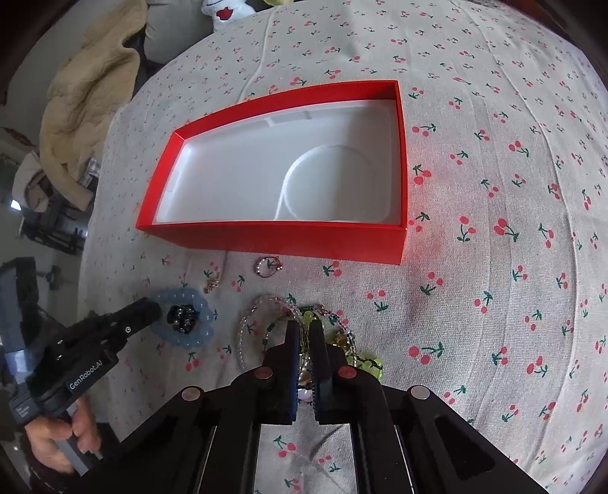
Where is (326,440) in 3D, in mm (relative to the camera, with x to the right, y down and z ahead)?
(13, 103, 111)

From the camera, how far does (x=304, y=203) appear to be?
12.0 cm

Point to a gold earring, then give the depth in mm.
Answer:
(211, 283), 171 mm

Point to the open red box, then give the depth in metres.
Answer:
[288,234], 0.105 metres

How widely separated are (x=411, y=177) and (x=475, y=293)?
83mm

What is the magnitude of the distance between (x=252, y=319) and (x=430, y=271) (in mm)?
115

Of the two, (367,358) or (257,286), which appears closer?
(367,358)

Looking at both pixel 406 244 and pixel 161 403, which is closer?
pixel 406 244

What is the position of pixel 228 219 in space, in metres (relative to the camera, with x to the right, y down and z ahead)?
(-0.045, -0.028, 0.132)

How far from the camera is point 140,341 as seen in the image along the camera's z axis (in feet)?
0.62

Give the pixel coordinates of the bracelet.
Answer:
[198, 334]

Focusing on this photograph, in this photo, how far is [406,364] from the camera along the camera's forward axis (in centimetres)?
11.1

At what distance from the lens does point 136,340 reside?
0.19m

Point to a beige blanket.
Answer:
(83, 99)

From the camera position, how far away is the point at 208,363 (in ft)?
0.52

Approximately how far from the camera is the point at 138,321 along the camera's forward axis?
0.15 metres

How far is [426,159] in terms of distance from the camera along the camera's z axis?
0.13 metres

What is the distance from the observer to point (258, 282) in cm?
15.5

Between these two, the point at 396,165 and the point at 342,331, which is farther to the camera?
the point at 342,331

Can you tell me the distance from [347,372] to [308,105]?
14.7cm

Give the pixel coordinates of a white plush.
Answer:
(224, 11)

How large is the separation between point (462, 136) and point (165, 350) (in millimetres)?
297

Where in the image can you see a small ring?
(268, 265)
